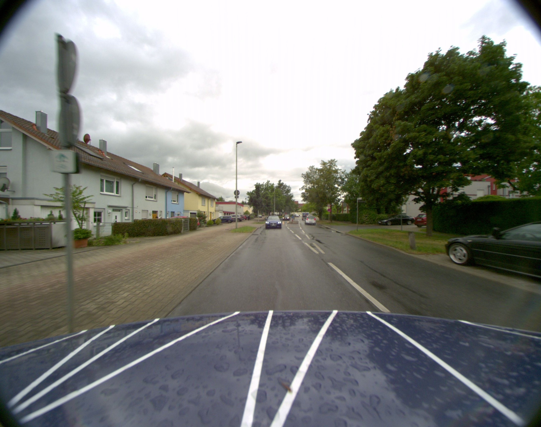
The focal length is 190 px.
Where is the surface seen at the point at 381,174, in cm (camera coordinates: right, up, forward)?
(642, 240, 1111)

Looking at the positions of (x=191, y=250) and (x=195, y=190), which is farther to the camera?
(x=195, y=190)

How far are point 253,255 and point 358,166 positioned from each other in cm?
1137

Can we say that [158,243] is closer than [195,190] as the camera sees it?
Yes

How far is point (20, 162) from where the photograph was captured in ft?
41.3

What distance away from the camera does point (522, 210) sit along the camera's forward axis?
32.6 feet

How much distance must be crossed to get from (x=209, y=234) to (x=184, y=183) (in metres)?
22.2

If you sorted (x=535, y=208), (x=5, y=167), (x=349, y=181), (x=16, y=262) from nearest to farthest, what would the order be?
1. (x=16, y=262)
2. (x=535, y=208)
3. (x=5, y=167)
4. (x=349, y=181)

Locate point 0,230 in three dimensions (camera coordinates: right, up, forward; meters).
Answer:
(-11.81, -0.65, 8.28)

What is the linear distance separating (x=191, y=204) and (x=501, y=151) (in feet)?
115

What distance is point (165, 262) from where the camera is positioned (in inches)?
256

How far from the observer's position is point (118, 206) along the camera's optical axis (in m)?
15.9

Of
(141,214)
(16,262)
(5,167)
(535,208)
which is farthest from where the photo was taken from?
(141,214)

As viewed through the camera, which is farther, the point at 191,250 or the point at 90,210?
the point at 90,210

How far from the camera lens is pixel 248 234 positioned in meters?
15.3

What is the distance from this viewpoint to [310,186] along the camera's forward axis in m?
40.9

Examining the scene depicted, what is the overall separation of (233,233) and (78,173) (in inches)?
436

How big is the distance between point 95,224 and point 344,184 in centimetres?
2939

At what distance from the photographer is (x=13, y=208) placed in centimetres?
957

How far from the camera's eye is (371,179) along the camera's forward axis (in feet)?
36.7

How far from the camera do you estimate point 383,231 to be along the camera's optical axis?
16.1 metres

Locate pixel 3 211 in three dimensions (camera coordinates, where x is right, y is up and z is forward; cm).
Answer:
(-1305, 22, 924)

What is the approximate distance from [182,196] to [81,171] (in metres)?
14.4
